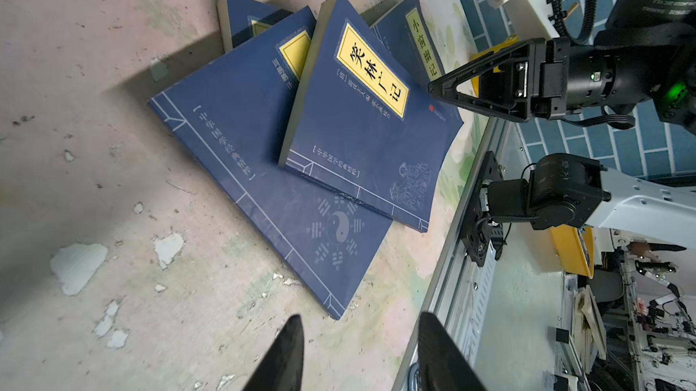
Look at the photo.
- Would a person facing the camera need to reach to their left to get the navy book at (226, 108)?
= no
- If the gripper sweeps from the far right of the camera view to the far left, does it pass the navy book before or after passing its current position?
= after
